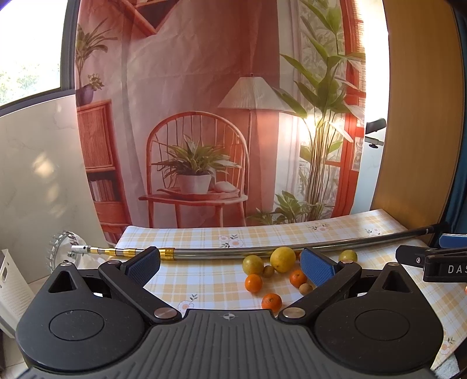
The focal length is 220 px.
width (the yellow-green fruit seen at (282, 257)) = 5.6 cm
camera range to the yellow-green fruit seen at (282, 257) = 44.2 cm
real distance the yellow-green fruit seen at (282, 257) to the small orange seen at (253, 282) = 8.6 cm
